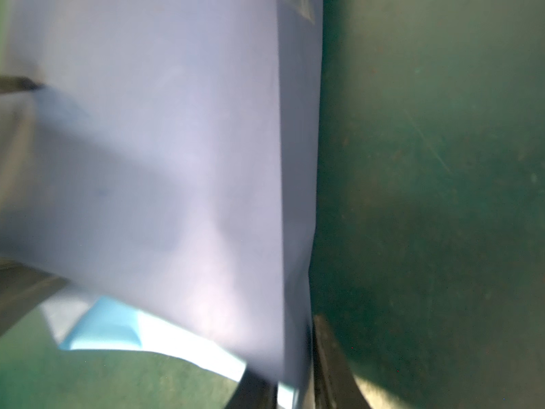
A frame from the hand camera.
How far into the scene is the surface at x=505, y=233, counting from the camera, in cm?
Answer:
It's about 8.7 centimeters away.
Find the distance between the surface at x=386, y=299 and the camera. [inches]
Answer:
Approximately 4.1 inches.
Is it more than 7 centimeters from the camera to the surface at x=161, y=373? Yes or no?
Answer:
Yes
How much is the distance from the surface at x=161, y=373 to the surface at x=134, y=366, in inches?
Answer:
Roughly 1.0 inches.
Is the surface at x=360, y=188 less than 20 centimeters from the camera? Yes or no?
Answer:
Yes
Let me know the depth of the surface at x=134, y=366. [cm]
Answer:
Its depth is about 17.1 centimeters.
